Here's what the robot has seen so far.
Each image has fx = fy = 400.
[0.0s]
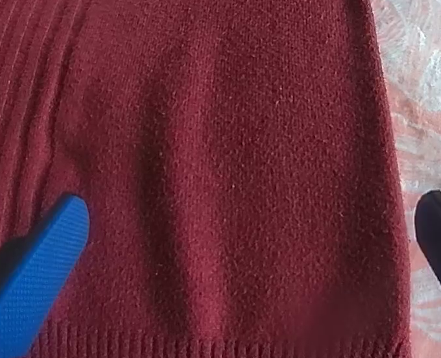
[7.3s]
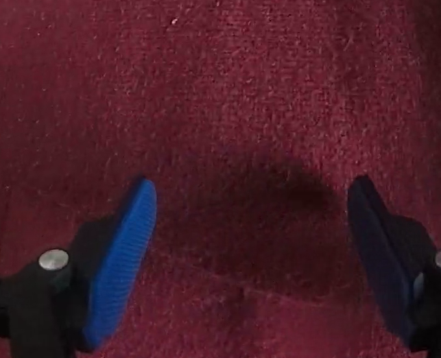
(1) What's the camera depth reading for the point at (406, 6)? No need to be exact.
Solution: Its depth is about 13 centimetres.
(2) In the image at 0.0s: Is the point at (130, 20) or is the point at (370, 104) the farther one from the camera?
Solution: The point at (130, 20) is further away.
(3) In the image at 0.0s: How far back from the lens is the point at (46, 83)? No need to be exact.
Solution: 29 centimetres from the camera.
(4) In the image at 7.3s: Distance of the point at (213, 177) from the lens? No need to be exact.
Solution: The depth is 15 centimetres.
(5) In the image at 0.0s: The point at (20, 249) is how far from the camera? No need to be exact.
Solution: Roughly 9 centimetres.
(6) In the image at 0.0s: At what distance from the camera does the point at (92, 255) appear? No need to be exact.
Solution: Somewhere near 24 centimetres.
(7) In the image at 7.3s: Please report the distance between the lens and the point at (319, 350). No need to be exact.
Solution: It's 14 centimetres away.
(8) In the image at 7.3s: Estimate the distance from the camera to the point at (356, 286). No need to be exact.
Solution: 14 centimetres from the camera.
